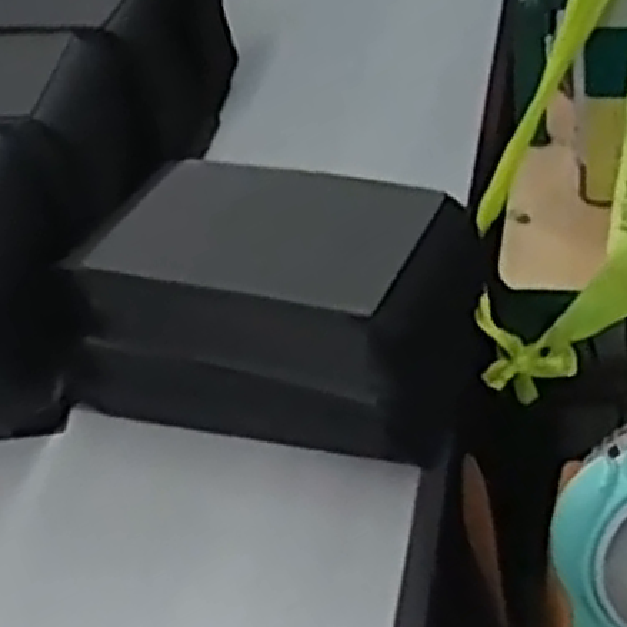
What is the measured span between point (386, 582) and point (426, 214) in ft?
0.822

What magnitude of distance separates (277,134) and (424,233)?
65.9 cm

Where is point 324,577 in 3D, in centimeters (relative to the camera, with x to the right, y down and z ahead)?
(0.7, 16.0, 68.2)

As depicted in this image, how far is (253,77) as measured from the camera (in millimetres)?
1630

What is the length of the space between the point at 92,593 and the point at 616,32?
0.554 metres

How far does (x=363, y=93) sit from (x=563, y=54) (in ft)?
1.904

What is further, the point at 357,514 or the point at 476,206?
the point at 476,206

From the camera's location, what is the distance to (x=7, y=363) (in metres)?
0.792

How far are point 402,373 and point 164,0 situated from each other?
50.2cm

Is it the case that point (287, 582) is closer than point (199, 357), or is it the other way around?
point (287, 582)

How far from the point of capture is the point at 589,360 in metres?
1.432

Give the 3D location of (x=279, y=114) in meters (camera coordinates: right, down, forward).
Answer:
(-0.043, -0.258, 1.462)

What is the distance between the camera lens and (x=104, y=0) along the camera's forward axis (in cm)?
103.1

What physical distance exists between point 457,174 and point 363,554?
1.553 ft

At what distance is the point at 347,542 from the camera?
2.281ft

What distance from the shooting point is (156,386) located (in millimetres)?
822

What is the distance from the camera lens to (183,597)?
69.6 cm

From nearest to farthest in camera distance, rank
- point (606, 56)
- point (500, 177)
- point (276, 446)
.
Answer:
point (276, 446)
point (606, 56)
point (500, 177)

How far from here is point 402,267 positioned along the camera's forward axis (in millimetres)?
738

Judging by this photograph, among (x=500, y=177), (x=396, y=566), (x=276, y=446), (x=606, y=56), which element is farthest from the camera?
(x=500, y=177)

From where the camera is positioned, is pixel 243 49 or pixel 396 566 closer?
pixel 396 566

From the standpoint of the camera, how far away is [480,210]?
3.194 feet

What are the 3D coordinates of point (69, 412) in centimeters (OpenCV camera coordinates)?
(-18.0, 7.3, 84.7)
